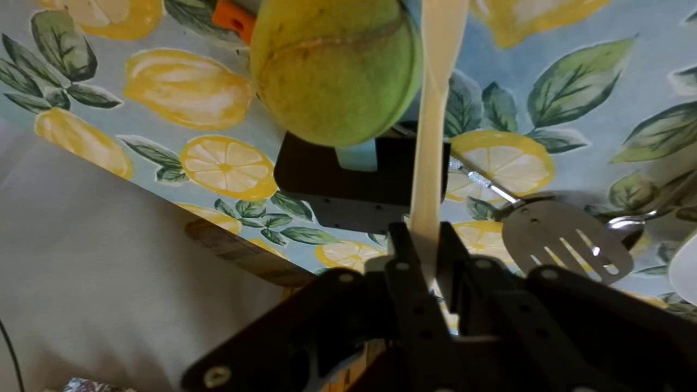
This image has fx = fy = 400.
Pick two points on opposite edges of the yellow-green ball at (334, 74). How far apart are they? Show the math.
True size ≈ 6.3 cm
Opposite edges: (251, 74), (421, 74)
Apparent size = 421 − 251 = 170 px
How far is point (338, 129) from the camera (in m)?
0.148
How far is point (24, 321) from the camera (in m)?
1.019
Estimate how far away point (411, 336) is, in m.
0.088
